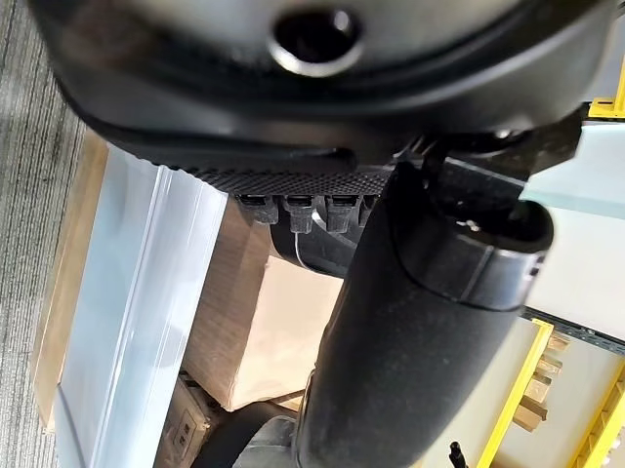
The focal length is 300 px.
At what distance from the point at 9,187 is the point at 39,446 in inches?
19.47

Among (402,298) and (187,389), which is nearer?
(402,298)

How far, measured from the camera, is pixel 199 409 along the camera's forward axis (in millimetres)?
269

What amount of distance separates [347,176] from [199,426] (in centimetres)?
28.3

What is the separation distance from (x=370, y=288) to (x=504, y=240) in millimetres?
28

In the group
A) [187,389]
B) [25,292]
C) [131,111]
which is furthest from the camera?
[25,292]

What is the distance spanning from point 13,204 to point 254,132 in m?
0.566

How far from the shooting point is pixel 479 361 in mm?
66

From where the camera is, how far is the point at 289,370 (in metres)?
0.310

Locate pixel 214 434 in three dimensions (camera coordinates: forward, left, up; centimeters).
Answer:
(25.7, 9.8, -16.2)

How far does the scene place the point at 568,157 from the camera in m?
0.063

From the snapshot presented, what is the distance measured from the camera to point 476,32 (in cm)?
4.1

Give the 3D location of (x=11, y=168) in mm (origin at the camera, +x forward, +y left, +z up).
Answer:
(400, 435, 109)

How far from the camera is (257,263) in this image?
25.9 centimetres

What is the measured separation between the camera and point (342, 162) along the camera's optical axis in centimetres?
6.2

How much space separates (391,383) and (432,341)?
0.017 meters

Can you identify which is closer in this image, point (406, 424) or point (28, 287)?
point (406, 424)

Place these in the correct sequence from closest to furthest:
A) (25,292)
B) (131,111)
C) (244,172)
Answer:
(131,111), (244,172), (25,292)

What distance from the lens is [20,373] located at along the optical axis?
1.605ft

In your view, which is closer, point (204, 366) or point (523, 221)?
point (523, 221)

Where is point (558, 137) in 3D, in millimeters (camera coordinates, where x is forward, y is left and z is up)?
(59, -46, 22)

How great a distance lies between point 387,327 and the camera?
6.6cm

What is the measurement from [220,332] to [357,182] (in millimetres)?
244
